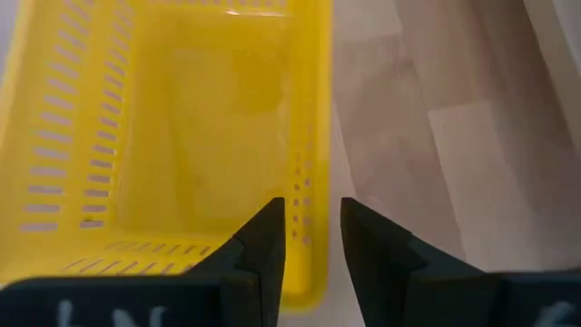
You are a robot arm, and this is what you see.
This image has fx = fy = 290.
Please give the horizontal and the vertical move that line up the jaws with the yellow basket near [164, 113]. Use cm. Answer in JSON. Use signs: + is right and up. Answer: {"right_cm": -8.0, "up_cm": 2.4}
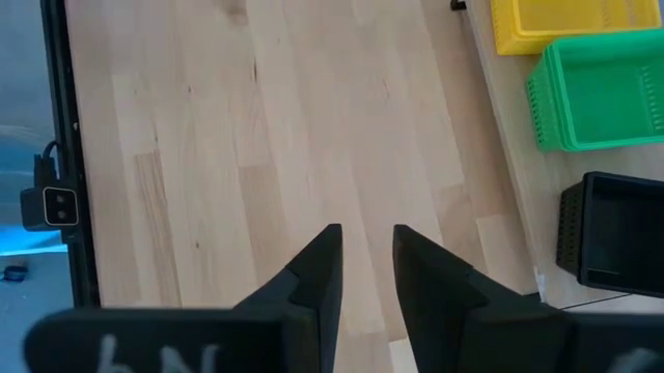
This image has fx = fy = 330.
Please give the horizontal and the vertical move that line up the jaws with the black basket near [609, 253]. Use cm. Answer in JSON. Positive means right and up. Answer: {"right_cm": 31.8, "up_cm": -15.5}
